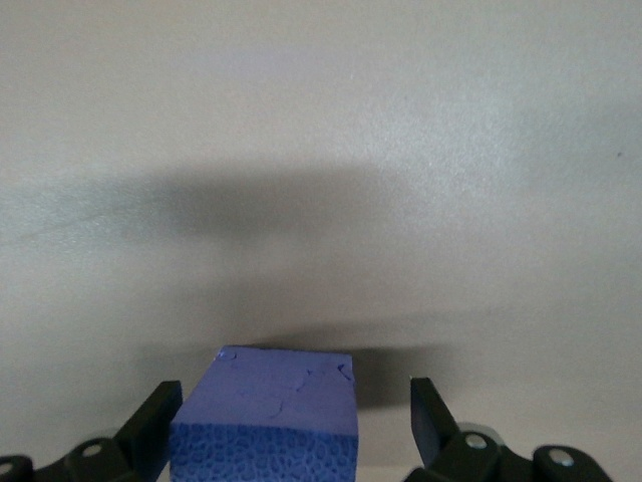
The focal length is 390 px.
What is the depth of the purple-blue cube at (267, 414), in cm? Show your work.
True size: about 5.9 cm
Opposite edges: (177, 414), (356, 414)
Size in the image = 356 - 177 = 179 px
Distance = focal length * true size / size in the image = 390 * 5.9 / 179 = 12.9 cm
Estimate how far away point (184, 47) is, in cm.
16.2
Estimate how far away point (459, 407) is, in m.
0.18
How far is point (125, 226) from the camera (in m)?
0.17
